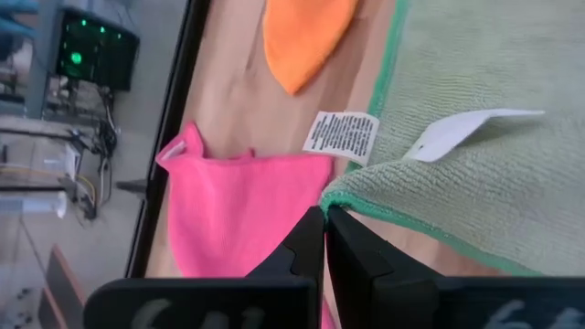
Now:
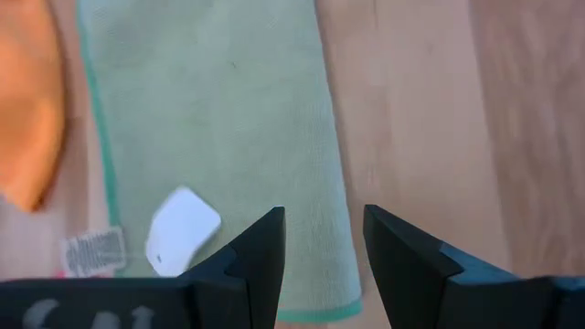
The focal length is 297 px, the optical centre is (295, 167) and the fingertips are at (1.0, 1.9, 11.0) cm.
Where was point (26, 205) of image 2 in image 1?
[290, 88]
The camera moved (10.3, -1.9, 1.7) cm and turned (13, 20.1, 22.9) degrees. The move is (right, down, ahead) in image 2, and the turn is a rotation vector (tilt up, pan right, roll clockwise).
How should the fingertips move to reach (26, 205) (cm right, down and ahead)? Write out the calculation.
Same point in image 1: (290, 88)
Lens distortion: small
Corrected for the turn = (290, 88) rotated by (-13, -20.1, -22.9) degrees = (166, 183)
Parallax in x = 166 − 26 = 140 px
Pixels from centre = 166 − 295 = -129 px
Depth = (focal length × move right − pixels from centre × move ahead) ÷ parallax = (297 × 10.3 − (-129) × 1.7) ÷ 140 = (3059.1 − (-219.3)) ÷ 140 = 3278.4 ÷ 140 = 23.4 cm
Right of the camera ≈ -21.5 cm
Down from the camera ≈ 3.0 cm
Offset = (right, down, depth) − fingertips = (-21.5, 3.0, 23.4) − (1.0, 1.9, 11.0) = (-22.5, 1.1, 12.4) cm
Between the fingers? no
